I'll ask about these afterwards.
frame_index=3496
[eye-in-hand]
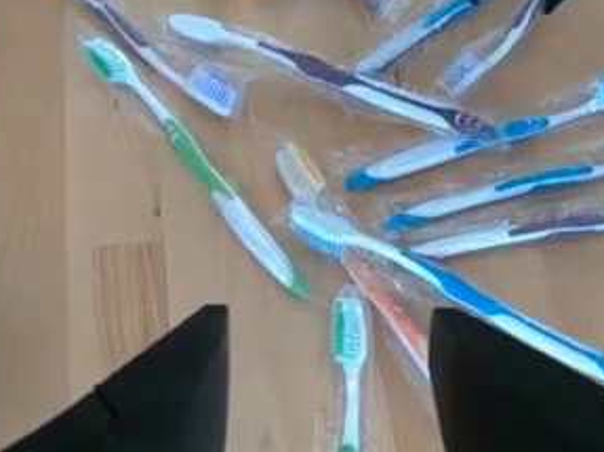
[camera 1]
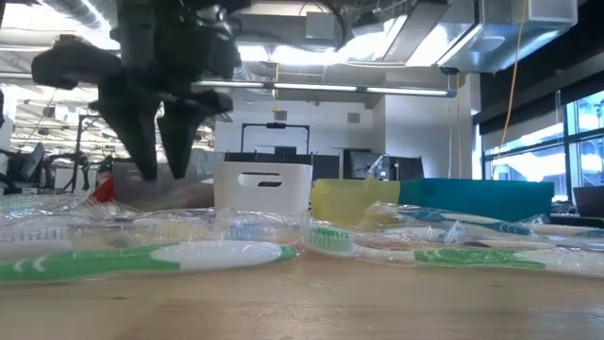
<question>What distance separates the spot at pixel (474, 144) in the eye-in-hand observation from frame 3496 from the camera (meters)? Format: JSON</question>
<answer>{"value_m": 0.366}</answer>
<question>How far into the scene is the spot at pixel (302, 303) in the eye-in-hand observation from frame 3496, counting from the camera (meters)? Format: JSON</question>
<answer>{"value_m": 0.326}</answer>
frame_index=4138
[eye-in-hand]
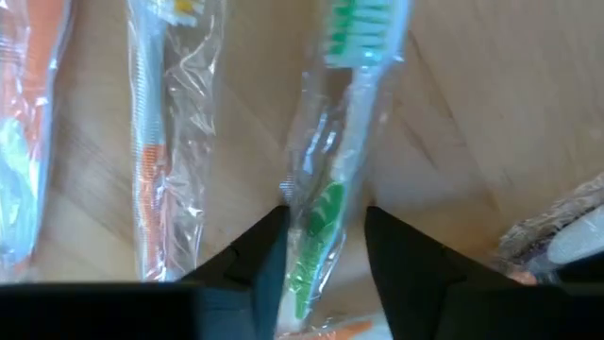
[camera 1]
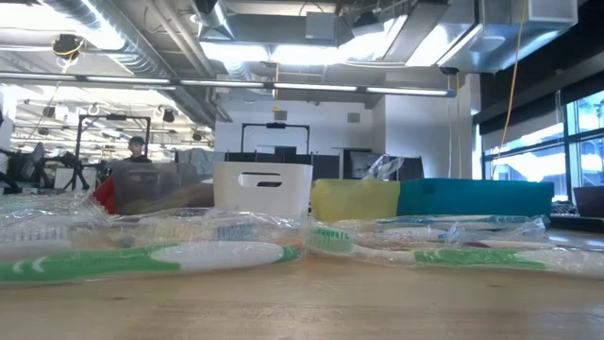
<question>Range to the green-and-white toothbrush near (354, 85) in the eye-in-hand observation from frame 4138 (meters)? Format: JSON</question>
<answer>{"value_m": 0.076}</answer>
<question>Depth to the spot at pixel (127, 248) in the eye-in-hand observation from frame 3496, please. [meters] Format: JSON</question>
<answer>{"value_m": 0.329}</answer>
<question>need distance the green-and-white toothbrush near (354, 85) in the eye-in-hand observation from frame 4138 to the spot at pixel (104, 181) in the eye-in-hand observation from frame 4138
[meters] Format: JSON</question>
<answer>{"value_m": 0.073}</answer>
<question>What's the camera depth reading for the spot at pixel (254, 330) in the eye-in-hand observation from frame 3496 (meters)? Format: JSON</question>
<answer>{"value_m": 0.318}</answer>
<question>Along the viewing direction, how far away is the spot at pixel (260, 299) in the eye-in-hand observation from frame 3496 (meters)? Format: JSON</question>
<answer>{"value_m": 0.325}</answer>
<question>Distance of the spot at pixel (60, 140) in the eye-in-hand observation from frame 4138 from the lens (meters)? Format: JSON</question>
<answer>{"value_m": 0.079}</answer>
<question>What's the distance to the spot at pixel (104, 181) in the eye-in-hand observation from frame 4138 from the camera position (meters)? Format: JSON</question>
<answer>{"value_m": 0.085}</answer>
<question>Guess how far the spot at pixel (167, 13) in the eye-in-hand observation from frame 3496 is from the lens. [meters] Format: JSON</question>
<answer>{"value_m": 0.392}</answer>
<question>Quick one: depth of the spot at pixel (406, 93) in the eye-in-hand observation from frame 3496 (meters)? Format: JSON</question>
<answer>{"value_m": 0.368}</answer>
